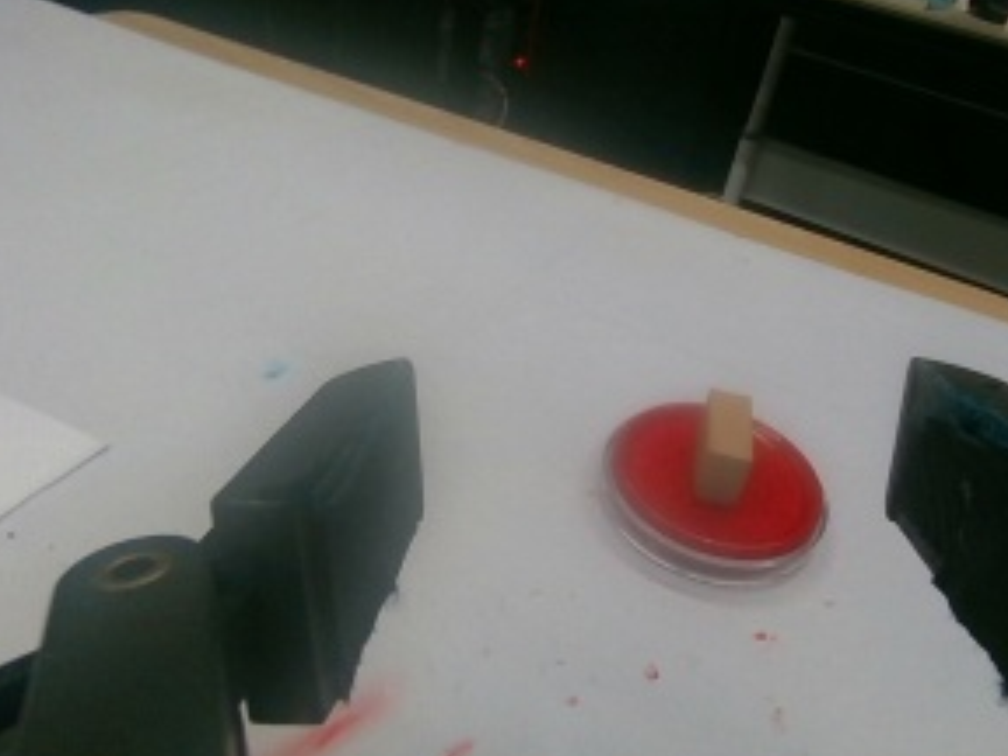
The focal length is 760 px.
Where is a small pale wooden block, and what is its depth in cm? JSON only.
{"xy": [726, 442], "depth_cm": 24.4}
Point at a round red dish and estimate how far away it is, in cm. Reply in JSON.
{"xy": [743, 540], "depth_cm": 24.3}
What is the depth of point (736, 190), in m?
1.697
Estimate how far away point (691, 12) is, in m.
1.612
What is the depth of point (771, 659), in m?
0.226
